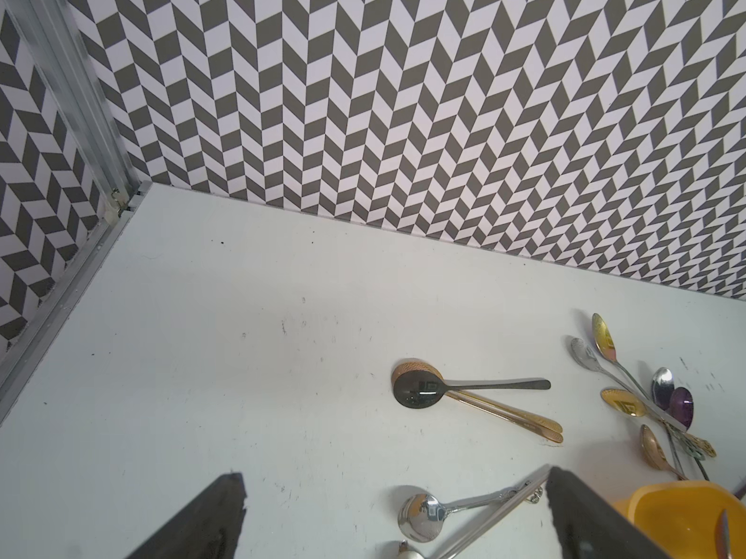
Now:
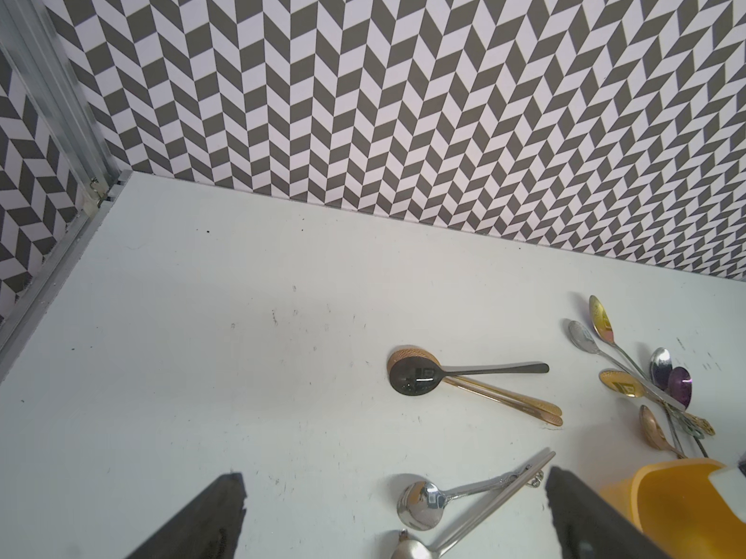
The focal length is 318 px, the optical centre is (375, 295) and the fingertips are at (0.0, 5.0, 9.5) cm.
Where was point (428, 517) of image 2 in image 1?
[427, 529]
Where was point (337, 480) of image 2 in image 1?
[340, 490]
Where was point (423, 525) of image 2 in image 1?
[423, 537]
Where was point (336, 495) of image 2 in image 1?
[339, 504]
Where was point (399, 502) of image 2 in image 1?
[401, 513]
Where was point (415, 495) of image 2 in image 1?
[416, 506]
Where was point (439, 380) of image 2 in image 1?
[442, 394]
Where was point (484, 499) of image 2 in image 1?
[484, 513]
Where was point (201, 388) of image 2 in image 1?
[211, 394]
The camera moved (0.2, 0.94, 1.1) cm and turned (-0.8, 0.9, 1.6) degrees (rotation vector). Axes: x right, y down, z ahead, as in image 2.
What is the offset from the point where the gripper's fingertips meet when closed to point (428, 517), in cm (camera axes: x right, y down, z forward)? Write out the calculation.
In image 1: (427, 529)
Lens distortion: small
Without the rotation = (427, 529) rotated by (0.8, -0.9, -1.6) degrees = (428, 520)
Disparity in y = 520 − 517 = 3 px, too small to triangulate
Depth ≈ 27.5 cm
Right of the camera ≈ 4.5 cm
Down from the camera ≈ 17.9 cm
From the fingertips = (right, down, depth) − fingertips = (4.5, 17.9, 27.5) − (0.0, 5.0, 9.5) = (4.5, 12.9, 18.0) cm
Between the fingers? no
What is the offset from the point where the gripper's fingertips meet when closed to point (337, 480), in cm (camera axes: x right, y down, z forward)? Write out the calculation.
In image 1: (340, 490)
Lens distortion: small
Without the rotation = (340, 490) rotated by (0.8, -0.9, -1.6) degrees = (341, 485)
Disparity in y = 485 − 480 = 5 px, too small to triangulate
Depth ≈ 28.2 cm
Right of the camera ≈ -3.4 cm
Down from the camera ≈ 15.4 cm
From the fingertips = (right, down, depth) − fingertips = (-3.4, 15.4, 28.2) − (0.0, 5.0, 9.5) = (-3.4, 10.4, 18.7) cm
Between the fingers? no
